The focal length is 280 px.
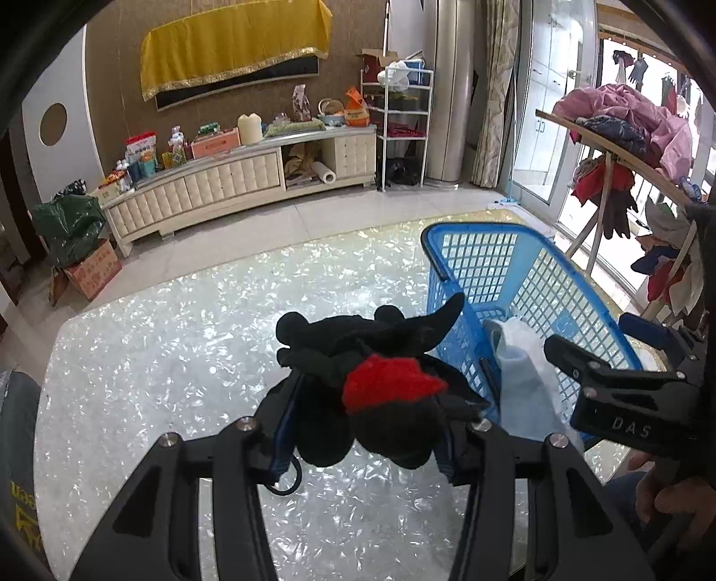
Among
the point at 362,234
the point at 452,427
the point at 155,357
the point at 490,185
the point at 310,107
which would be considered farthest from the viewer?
the point at 490,185

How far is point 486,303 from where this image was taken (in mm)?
381

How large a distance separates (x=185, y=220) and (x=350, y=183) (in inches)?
41.06

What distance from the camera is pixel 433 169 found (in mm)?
1747

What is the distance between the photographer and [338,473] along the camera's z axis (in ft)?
0.761

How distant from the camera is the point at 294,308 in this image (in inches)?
15.24

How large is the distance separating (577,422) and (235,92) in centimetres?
192.1

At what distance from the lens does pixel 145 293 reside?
15.94 inches

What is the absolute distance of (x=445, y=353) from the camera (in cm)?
29.1

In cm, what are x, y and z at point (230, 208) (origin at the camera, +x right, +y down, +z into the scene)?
(-76.5, -52.7, 141.5)

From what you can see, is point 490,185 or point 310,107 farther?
point 490,185

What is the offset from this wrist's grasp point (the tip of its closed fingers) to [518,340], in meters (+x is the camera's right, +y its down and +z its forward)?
(0.108, -0.006, 0.033)

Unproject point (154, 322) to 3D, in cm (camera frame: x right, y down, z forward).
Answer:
(-34.4, 3.9, 35.9)

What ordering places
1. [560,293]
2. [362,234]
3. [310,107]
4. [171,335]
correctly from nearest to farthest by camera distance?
[560,293] < [171,335] < [362,234] < [310,107]

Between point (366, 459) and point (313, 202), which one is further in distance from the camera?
point (313, 202)

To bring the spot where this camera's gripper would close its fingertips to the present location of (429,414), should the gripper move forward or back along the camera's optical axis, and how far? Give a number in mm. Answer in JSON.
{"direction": "back", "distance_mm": 49}

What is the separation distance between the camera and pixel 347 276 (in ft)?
1.430

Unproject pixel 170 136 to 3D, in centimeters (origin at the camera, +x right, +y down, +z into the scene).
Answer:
(-117.6, -100.0, 115.8)

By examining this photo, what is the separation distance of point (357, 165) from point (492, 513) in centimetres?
177.1

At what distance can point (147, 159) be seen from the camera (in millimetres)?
1013

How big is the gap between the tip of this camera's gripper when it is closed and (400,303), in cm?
27.2

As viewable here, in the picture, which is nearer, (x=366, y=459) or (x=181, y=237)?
(x=366, y=459)

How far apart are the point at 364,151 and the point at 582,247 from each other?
1558mm

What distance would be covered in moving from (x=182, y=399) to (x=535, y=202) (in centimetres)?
216.0

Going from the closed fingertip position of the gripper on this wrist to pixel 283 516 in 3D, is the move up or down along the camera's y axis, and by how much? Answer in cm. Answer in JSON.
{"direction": "down", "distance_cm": 17.6}

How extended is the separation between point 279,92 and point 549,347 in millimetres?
1866

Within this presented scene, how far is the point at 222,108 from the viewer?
121.9 cm
